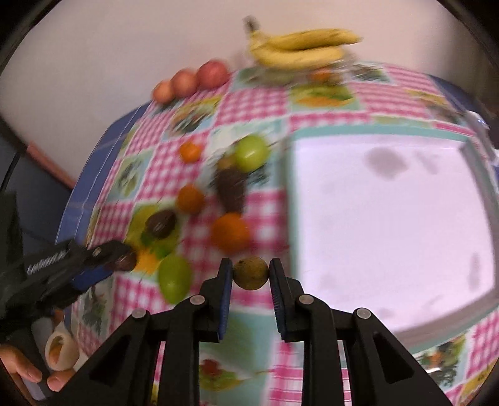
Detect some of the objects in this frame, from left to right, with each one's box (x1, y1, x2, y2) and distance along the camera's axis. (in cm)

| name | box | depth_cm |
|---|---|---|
| green apple | [158, 253, 192, 304] | 16.7 |
| orange fruit | [176, 184, 205, 215] | 20.6 |
| orange fruit | [179, 141, 202, 163] | 24.7 |
| red apple | [196, 59, 230, 89] | 32.6 |
| orange fruit | [211, 212, 251, 255] | 16.9 |
| green apple | [234, 134, 270, 173] | 20.1 |
| yellow banana | [250, 31, 344, 70] | 23.1 |

